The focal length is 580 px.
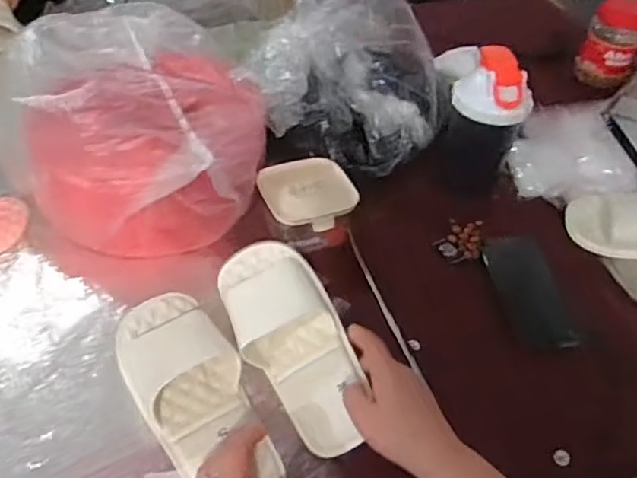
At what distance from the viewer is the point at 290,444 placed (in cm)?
55.9

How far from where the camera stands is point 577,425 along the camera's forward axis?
0.636 meters

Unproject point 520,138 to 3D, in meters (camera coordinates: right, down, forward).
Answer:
(0.343, -0.170, 0.991)

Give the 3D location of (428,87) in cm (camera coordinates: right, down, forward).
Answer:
(16.3, -22.3, 86.4)

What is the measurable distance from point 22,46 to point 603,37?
3.379 feet

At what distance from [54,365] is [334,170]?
397mm

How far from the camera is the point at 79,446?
0.525 m

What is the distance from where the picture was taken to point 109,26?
82.0cm

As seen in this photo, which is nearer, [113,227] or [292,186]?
[113,227]

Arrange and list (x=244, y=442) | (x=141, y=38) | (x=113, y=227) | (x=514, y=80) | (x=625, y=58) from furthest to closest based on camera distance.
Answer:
(x=625, y=58)
(x=141, y=38)
(x=514, y=80)
(x=113, y=227)
(x=244, y=442)

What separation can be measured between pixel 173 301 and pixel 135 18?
0.428m

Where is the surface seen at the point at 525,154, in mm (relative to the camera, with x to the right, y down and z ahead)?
(333, -135, 940)

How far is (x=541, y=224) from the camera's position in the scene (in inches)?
32.67

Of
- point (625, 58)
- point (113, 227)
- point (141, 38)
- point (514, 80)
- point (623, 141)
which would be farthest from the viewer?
point (625, 58)

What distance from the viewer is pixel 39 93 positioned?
694 mm

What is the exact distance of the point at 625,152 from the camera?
0.957 m

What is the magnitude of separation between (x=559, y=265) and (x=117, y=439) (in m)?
0.593

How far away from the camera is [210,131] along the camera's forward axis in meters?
0.687

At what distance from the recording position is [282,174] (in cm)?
74.2

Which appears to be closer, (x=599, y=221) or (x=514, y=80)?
(x=514, y=80)

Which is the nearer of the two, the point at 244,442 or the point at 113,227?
the point at 244,442

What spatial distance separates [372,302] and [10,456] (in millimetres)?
383

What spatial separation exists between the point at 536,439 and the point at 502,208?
33.9cm
